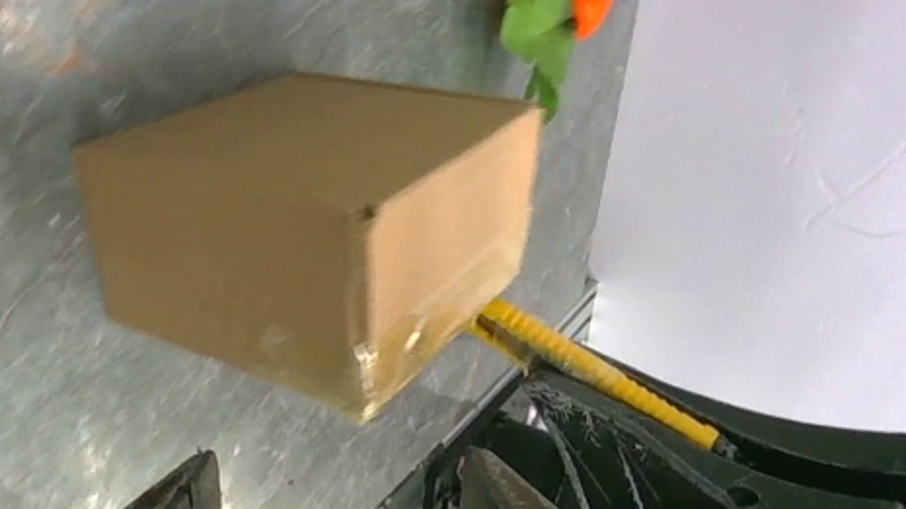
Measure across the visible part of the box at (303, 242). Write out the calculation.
Actual size ≈ 14.1 cm
Opposite edges: (86, 215), (515, 270)
Size in the image = √((515 - 86)² + (270 - 215)²) = 433 px
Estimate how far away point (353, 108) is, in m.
0.248
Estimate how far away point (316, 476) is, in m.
0.419
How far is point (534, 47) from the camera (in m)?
0.412
